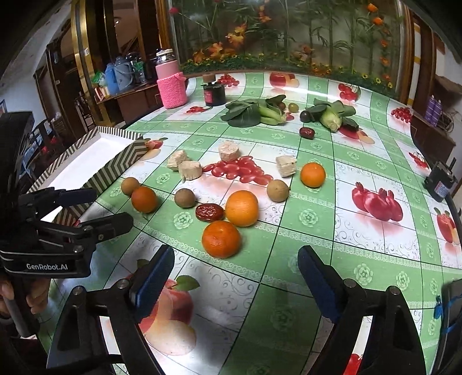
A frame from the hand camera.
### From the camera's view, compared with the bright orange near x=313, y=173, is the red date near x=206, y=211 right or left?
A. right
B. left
B.

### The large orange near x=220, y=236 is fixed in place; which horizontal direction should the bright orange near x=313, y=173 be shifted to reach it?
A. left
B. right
A.

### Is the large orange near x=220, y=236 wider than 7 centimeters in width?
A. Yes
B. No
B.

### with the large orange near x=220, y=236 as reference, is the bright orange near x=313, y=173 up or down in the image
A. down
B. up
B.

